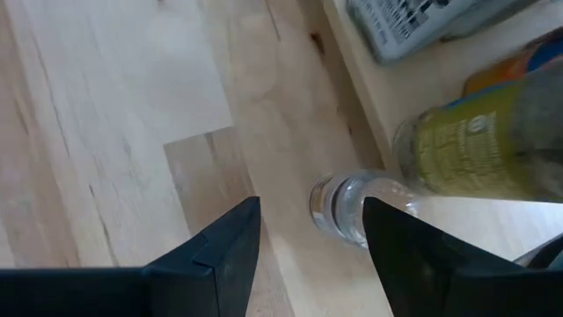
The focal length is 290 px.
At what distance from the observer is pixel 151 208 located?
0.538ft

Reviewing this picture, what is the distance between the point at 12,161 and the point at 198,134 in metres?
0.098

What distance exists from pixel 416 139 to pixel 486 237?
0.255 feet

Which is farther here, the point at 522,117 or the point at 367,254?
the point at 367,254

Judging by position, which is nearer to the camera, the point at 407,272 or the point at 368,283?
the point at 407,272

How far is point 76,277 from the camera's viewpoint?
1.35 inches

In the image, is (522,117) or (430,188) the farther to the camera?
(430,188)

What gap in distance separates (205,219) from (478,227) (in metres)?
0.154

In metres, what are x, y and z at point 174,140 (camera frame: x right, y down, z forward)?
(-0.067, -0.011, 0.170)

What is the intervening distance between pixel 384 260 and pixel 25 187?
0.604 feet

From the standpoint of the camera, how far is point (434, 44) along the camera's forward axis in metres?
0.156

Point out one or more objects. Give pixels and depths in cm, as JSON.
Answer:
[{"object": "yellow-green labelled jar", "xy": [479, 145], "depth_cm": 9.4}]

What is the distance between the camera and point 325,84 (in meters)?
0.192

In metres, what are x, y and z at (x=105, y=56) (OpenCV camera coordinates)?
(-0.107, -0.060, 0.166)

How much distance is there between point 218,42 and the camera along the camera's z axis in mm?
180

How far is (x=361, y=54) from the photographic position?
0.148 metres

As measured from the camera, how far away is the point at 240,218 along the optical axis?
0.276ft

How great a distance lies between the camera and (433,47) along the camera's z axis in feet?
0.511
